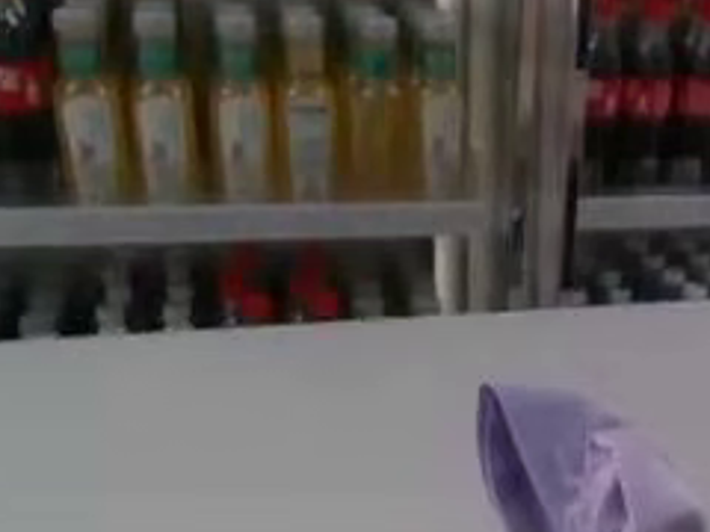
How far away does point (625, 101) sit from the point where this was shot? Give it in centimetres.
Approximately 115 centimetres.
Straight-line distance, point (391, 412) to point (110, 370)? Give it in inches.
~6 inches
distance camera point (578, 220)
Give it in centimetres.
Close to 116 centimetres.
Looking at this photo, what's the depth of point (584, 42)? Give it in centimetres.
Point (584, 42) sits about 100 centimetres away.
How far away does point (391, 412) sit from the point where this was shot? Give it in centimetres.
That's 50 centimetres.
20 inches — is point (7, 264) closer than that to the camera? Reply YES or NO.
NO
